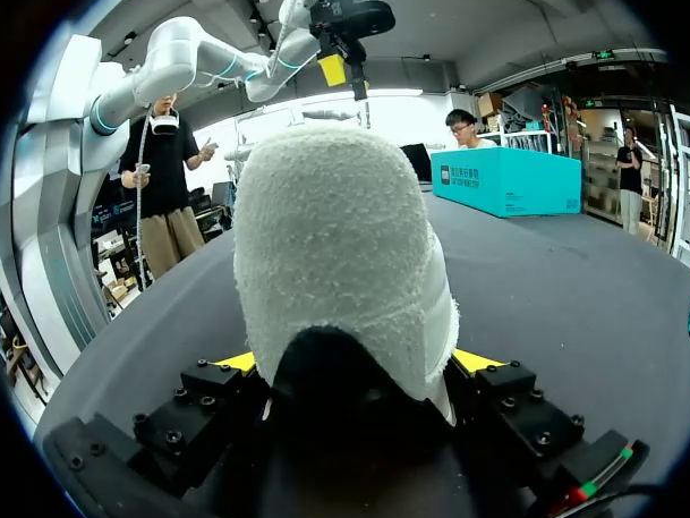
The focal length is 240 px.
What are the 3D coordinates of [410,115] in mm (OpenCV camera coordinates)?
(1265, -2902, 4018)

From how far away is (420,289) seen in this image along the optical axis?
6.4 centimetres

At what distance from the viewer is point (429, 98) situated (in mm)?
3887

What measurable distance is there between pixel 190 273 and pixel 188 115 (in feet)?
19.238

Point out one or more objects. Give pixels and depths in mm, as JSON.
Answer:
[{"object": "shoe", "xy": [337, 260], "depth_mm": 58}]

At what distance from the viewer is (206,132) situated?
159.25 inches

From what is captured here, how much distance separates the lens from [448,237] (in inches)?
12.59

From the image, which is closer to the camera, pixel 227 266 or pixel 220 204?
pixel 227 266

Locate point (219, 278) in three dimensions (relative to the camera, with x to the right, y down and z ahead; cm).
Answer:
(-17.3, 2.5, 29.4)

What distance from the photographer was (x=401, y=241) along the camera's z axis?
2.37 inches

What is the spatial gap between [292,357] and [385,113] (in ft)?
16.348

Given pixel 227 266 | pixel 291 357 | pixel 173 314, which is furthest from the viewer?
pixel 227 266

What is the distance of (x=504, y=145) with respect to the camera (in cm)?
305.5

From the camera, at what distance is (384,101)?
3.971m

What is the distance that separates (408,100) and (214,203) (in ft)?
13.498

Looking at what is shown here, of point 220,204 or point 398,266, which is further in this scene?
point 220,204

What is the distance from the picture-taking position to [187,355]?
149mm

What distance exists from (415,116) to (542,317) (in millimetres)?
5019
